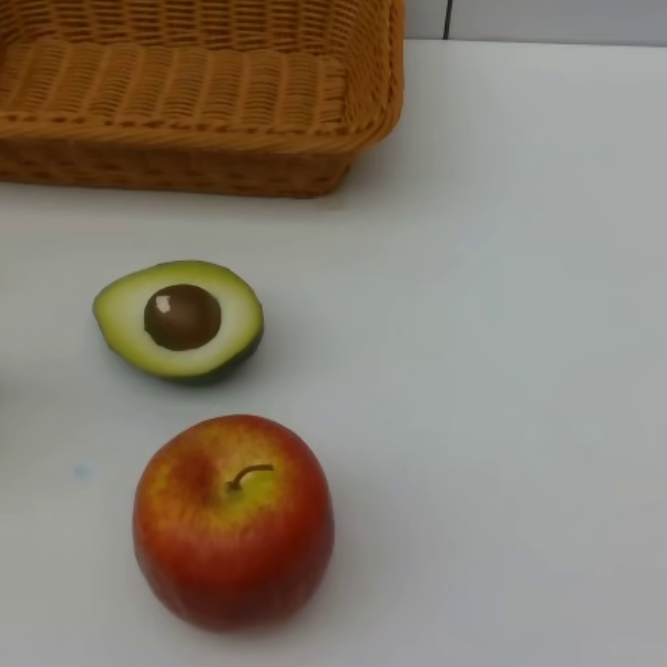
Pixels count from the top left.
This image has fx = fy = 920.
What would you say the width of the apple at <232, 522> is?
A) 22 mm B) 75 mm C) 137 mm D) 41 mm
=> B)
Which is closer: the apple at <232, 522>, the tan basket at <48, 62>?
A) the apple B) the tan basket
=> A)
